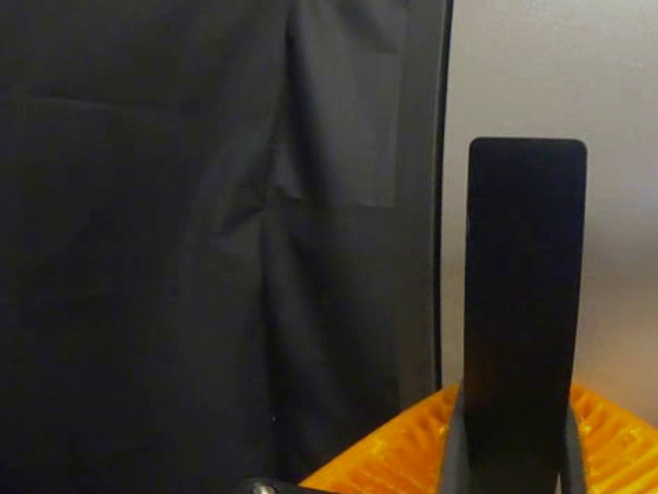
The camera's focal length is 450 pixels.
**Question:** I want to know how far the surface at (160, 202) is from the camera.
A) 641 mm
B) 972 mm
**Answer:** A)

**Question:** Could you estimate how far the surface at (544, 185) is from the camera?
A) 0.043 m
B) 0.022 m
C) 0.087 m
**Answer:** C)

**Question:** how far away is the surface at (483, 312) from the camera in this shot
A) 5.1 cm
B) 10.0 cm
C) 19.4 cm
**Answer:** B)

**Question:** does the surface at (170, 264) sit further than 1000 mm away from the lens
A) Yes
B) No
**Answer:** B)

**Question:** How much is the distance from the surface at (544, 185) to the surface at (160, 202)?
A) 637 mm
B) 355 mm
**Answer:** A)

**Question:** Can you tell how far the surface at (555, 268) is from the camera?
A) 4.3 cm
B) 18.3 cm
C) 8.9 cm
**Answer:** C)

